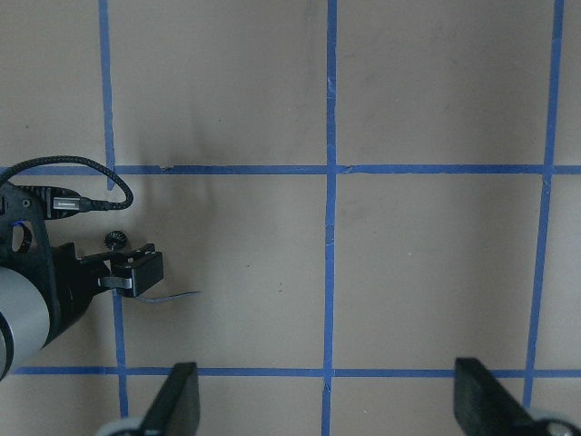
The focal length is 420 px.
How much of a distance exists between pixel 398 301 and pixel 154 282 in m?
0.270

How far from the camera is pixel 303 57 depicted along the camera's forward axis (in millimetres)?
451

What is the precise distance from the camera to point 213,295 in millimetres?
490

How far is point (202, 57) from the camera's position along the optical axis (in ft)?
1.485

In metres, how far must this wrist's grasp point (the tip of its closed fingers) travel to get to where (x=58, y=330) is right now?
0.249

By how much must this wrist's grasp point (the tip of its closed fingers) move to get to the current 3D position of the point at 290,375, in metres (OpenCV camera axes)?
(-0.015, 0.130, 0.342)

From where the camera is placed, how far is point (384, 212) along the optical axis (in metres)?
0.473

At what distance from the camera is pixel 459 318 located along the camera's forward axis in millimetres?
489

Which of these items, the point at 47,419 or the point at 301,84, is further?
the point at 47,419

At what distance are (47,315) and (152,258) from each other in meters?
0.108

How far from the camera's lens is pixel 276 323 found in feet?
1.619

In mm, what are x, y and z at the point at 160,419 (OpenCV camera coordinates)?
(-35, 53, 111)

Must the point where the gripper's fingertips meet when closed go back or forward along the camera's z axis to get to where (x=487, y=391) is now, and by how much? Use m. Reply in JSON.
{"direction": "back", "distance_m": 0.039}

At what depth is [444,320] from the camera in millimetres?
490

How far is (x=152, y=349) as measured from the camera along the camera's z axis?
1.641 ft

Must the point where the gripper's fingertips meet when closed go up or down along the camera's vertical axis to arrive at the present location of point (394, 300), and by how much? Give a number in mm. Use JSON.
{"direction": "down", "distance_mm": 37}

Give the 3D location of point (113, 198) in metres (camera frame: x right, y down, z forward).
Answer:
(-0.201, -0.022, 0.476)

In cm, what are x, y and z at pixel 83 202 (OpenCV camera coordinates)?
(-17.2, -1.3, 34.7)

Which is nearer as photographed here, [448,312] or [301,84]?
[301,84]

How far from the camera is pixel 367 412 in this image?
0.507m

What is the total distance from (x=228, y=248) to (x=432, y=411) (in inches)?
12.32

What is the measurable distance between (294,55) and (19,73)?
0.301m

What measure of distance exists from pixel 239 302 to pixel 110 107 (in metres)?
0.260

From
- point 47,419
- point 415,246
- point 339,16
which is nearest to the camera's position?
point 339,16

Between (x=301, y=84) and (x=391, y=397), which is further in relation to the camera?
(x=391, y=397)

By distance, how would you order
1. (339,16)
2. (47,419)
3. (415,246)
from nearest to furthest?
1. (339,16)
2. (415,246)
3. (47,419)

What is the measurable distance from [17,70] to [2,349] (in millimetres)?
329
